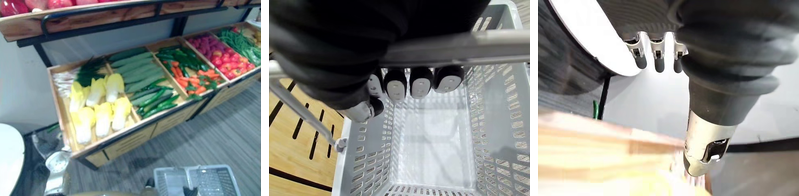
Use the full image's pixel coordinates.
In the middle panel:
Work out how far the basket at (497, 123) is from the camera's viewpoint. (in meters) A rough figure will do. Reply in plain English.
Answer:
Looking through the camera, the basket at (497, 123) is about 0.21 meters away.
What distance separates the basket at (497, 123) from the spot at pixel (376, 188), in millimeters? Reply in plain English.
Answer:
A string stretched from the basket at (497, 123) to the spot at pixel (376, 188) would measure 258 millimeters.
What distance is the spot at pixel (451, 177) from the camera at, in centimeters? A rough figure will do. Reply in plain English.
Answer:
Along the camera's viewing axis, the spot at pixel (451, 177) is 30 centimeters out.
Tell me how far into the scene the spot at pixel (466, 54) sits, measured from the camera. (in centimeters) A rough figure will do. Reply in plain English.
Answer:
The spot at pixel (466, 54) has a depth from the camera of 6 centimeters.
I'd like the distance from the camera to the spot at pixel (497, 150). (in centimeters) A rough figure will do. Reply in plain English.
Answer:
The estimated depth of the spot at pixel (497, 150) from the camera is 21 centimeters.
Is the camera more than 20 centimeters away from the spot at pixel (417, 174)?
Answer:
yes
